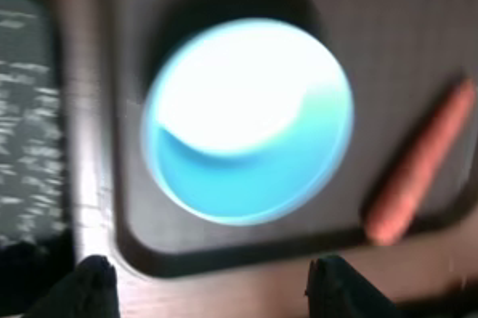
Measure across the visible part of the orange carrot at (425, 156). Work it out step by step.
Real span ~ 13.5 cm
Opposite edges: (374, 242), (470, 81)
Apparent span = sqrt((470 - 374)**2 + (242 - 81)**2) = 187 px
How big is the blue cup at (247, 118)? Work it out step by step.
Real span ~ 11.9 cm
Opposite edges: (188, 209), (305, 32)
Apparent span = sqrt((305 - 188)**2 + (209 - 32)**2) = 212 px
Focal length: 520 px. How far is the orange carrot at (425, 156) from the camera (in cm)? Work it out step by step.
Depth = focal length * real span / apparent span = 520 * 13.5 / 187 = 37.5 cm
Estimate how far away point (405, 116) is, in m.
0.379
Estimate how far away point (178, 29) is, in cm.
31.1
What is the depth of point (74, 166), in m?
0.320
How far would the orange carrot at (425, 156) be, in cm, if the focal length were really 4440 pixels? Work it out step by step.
Depth = focal length * real span / apparent span = 4440 * 13.5 / 187 = 320.5 cm
